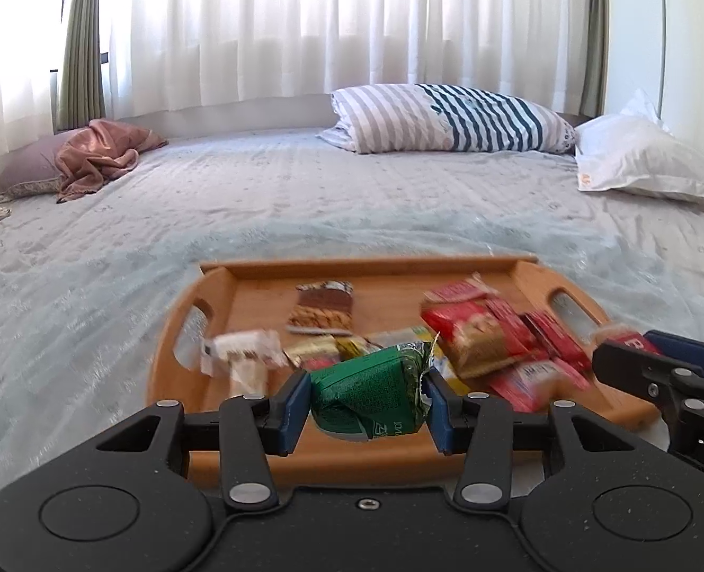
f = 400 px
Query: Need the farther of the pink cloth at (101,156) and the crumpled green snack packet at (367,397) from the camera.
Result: the pink cloth
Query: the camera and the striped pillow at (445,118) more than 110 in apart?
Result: no
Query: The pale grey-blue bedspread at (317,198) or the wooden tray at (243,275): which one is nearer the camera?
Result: the wooden tray
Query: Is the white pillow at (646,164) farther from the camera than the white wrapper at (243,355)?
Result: yes
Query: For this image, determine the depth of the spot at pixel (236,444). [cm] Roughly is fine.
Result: about 8 cm
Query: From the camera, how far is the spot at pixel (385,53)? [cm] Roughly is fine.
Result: about 140 cm
